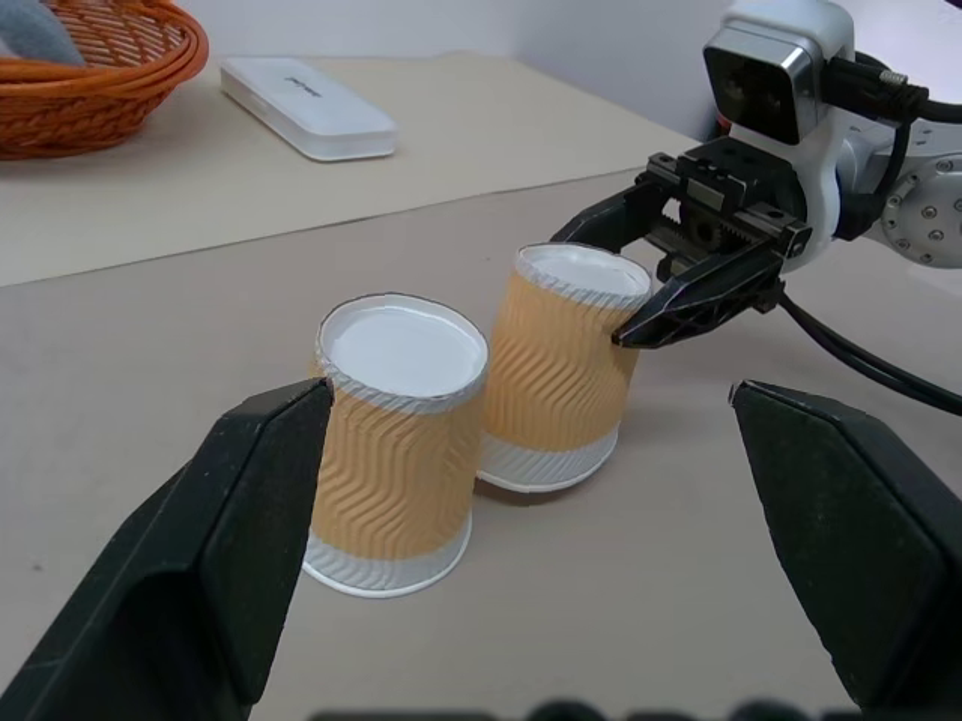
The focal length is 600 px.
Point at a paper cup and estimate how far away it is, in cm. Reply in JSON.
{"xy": [402, 361], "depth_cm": 18.0}
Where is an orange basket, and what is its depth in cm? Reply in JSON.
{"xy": [142, 45], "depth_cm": 50.4}
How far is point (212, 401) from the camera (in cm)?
25.9
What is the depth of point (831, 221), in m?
0.251
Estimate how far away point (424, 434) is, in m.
0.179
